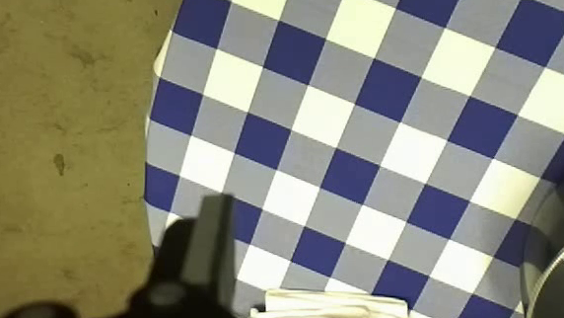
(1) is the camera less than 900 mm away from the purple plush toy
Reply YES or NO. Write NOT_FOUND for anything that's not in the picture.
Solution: NOT_FOUND
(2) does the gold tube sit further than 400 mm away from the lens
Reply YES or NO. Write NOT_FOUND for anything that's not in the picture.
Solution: NOT_FOUND
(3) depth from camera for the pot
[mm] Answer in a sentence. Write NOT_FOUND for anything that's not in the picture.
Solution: From where the picture was taken, the pot is about 575 mm away.
